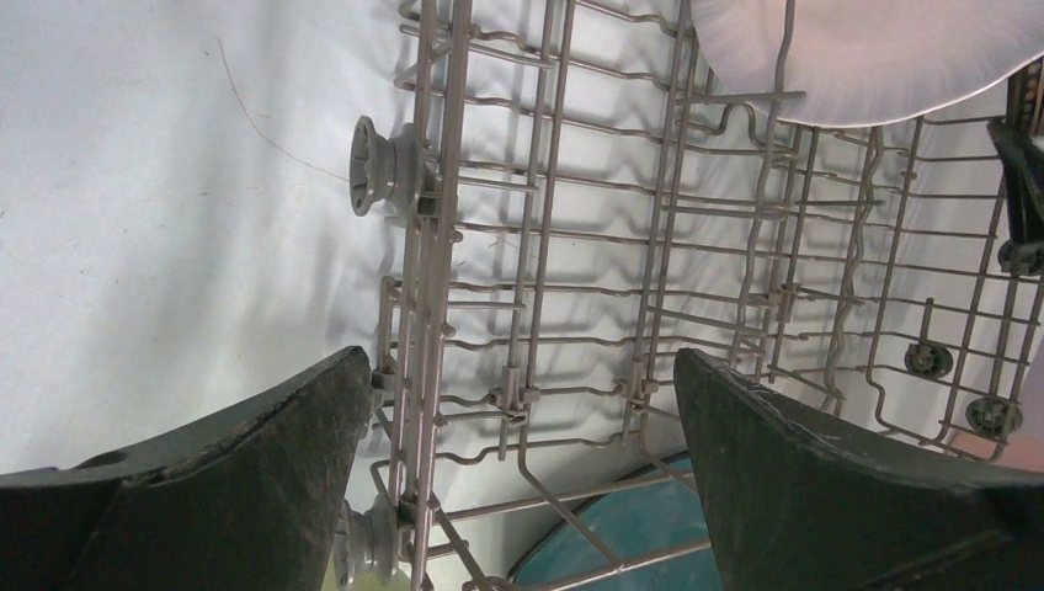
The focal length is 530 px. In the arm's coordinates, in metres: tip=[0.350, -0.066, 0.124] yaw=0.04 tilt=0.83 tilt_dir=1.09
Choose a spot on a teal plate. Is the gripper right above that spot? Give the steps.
Teal plate: pixel (646, 517)
Where the gripper would land: (404, 295)
Offset right in the picture ≈ 0.148 m
Offset up in the picture ≈ -0.156 m
Picture right, in the arm's axes = (cos(yaw), sin(yaw)) = (cos(0.04), sin(0.04)) = (0.999, 0.040)
Picture up, in the arm's axes = (-sin(yaw), cos(yaw)) = (-0.040, 0.999)
Move = offset right * picture right + offset up * picture up = 0.148 * (0.999, 0.040) + (-0.156) * (-0.040, 0.999) = (0.154, -0.150) m
New position = tip + move = (0.350, -0.066) + (0.154, -0.150) = (0.504, -0.216) m
Length of the move = sqrt(0.154^2 + (-0.150)^2) = 0.215 m
Lined up (within 0.02 m)? 0.215 >= 0.02, so no
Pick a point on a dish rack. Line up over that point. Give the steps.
Dish rack: pixel (773, 239)
Where the gripper would land: (404, 295)
Offset right in the picture ≈ 0.261 m
Offset up in the picture ≈ 0.017 m
Picture right, in the arm's axes = (cos(yaw), sin(yaw)) = (cos(0.04), sin(0.04)) = (0.999, 0.040)
Picture up, in the arm's axes = (-sin(yaw), cos(yaw)) = (-0.040, 0.999)
Move = offset right * picture right + offset up * picture up = 0.261 * (0.999, 0.040) + 0.017 * (-0.040, 0.999) = (0.260, 0.027) m
New position = tip + move = (0.350, -0.066) + (0.260, 0.027) = (0.610, -0.039) m
Length of the move = sqrt(0.260^2 + 0.027^2) = 0.261 m
Lined up before moving (within 0.02 m)? 0.261 >= 0.02, so no
